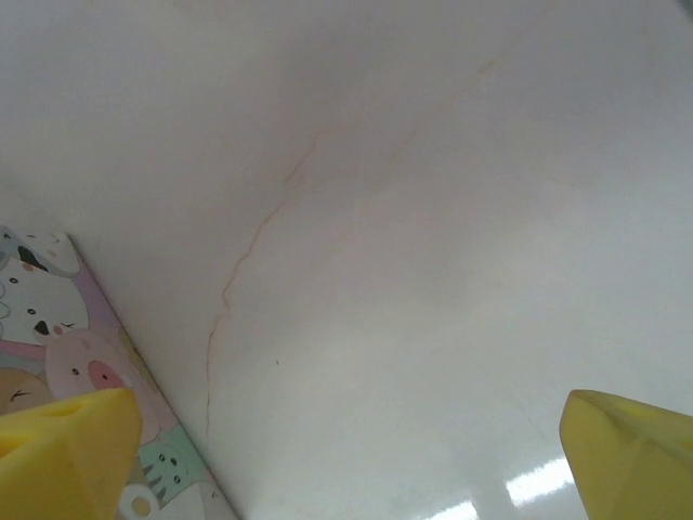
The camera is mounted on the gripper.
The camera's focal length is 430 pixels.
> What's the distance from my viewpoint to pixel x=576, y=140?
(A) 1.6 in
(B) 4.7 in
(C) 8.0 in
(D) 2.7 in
C
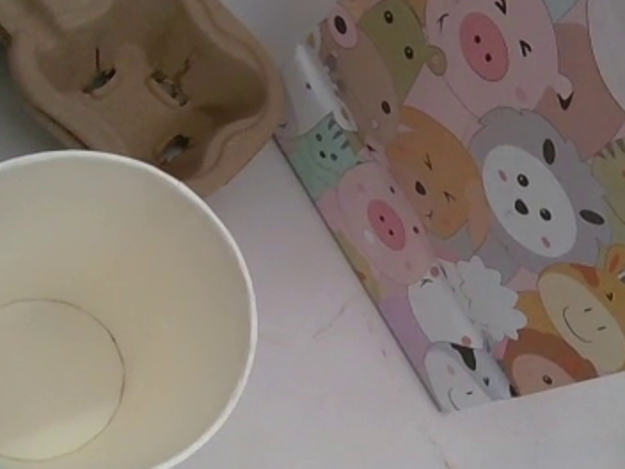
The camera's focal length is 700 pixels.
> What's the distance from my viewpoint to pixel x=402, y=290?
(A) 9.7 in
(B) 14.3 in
B
